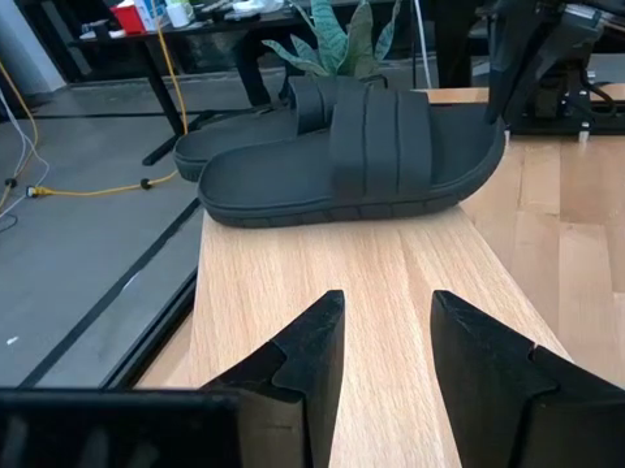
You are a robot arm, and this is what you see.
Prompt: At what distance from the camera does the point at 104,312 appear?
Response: The point at 104,312 appears at a camera distance of 73.7 in.

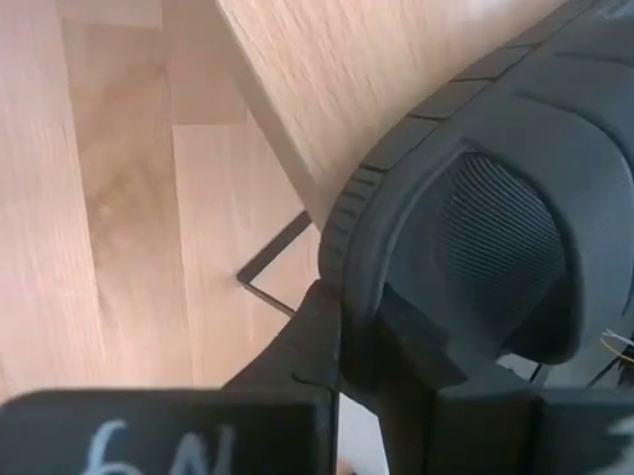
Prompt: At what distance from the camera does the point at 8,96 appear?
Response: The point at 8,96 appears at a camera distance of 7.4 in.

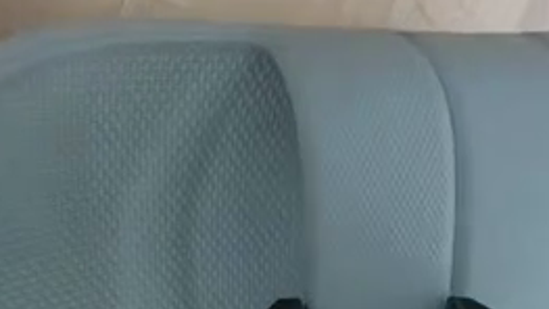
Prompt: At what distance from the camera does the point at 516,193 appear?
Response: The point at 516,193 appears at a camera distance of 4.2 in.

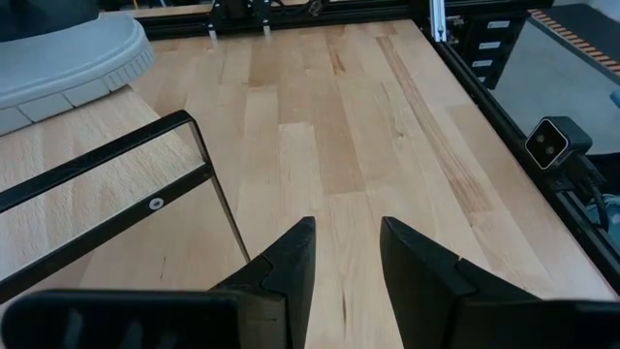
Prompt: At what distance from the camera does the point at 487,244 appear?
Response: The point at 487,244 appears at a camera distance of 11.9 in.

